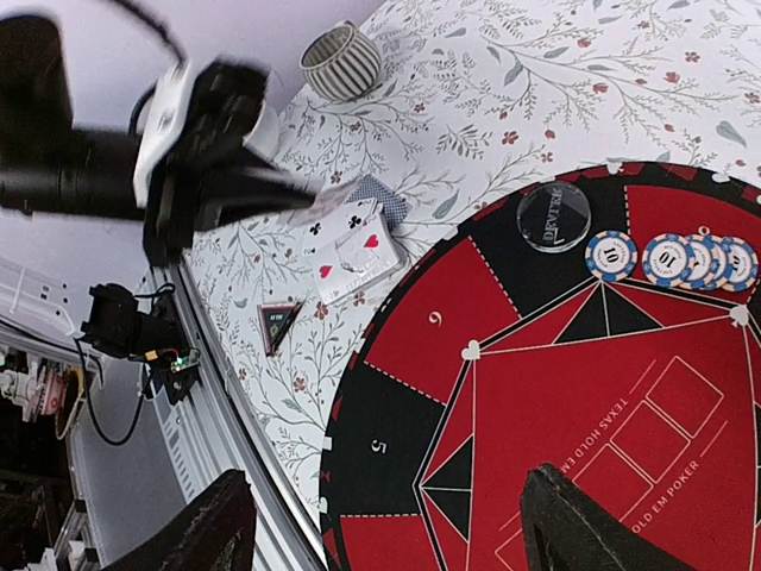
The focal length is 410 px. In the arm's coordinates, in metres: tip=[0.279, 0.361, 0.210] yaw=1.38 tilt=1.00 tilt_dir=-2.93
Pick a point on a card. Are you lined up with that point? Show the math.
Card: pixel (350, 214)
Going straight down, the gripper lands at: (539, 462)
Error right in the image ≈ -0.154 m
Error up in the image ≈ 0.255 m
Image right, in the arm's axes = (cos(yaw), sin(yaw)) = (cos(1.38), sin(1.38)) = (0.190, 0.982)
Image up, in the arm's axes = (-sin(yaw), cos(yaw)) = (-0.982, 0.190)
Move = error right × image right + error up × image up = -0.154 × (0.190, 0.982) + 0.255 × (-0.982, 0.190) = (-0.280, -0.103) m
Goal = tip + move = (0.279, 0.361) + (-0.280, -0.103) = (-0.001, 0.258) m
Length of the move = √((-0.280)² + (-0.103)²) = 0.298 m
Lined up (within 0.02 m)? 0.298 ≥ 0.02, so no
